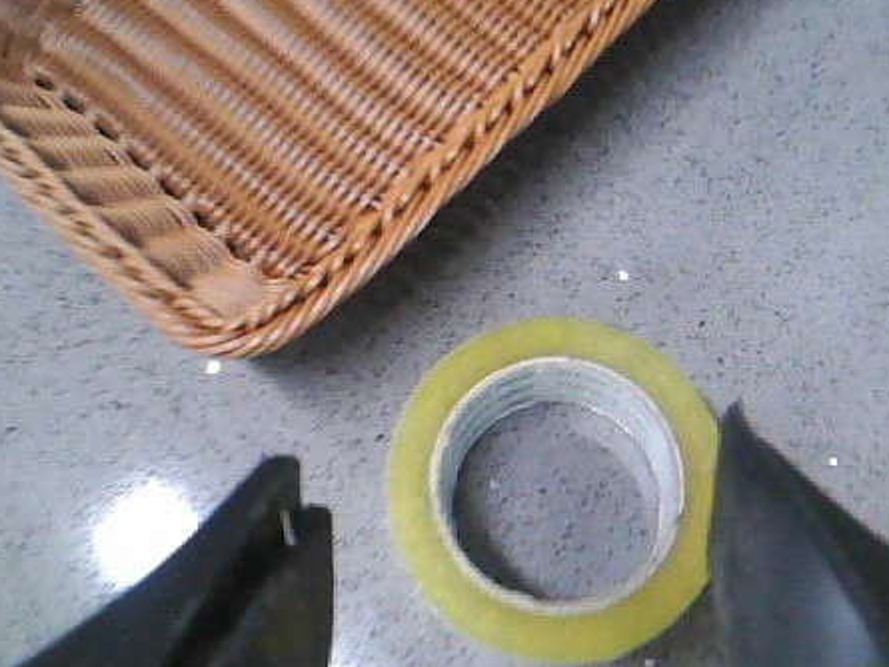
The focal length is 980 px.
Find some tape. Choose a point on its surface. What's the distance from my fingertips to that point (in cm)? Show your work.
Where the fingertips would meet: pixel (520, 520), depth ≈ 11.7 cm
Tape: pixel (588, 364), depth ≈ 33.0 cm
Ahead = object depth - fingertip depth = 33.0 - 11.7 = 21.3 cm
Right of the fingertips ≈ 2.8 cm
Down from the fingertips ≈ 0.6 cm
Straight-line distance = sqrt(ahead^2 + right^2 + down^2) = sqrt(21.3^2 + 2.8^2 + 0.6^2) = 21.5 cm
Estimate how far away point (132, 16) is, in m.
0.435
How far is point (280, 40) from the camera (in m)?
0.426
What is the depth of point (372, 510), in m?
0.361
